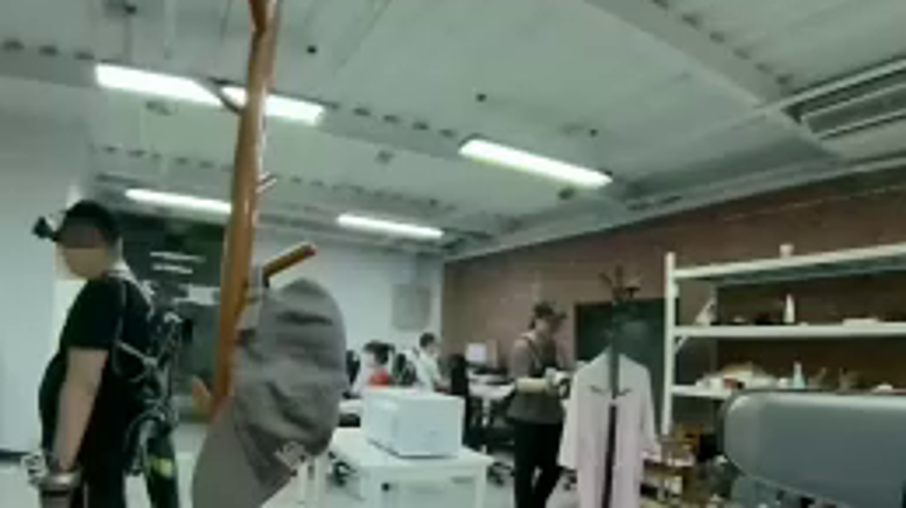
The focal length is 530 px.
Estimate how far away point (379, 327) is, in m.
5.381
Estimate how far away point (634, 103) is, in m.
3.164
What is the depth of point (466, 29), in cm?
261.1
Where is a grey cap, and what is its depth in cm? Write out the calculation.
Position in the image: (285, 411)
Endpoints: (232, 398), (335, 430)
Size in the image = √((335 − 232)² + (430 − 398)²) = 108 px
Real size ≈ 10.7 cm
Distance = focal length × real size ÷ size in the image = 530 × 10.7 ÷ 108 = 52.5 cm
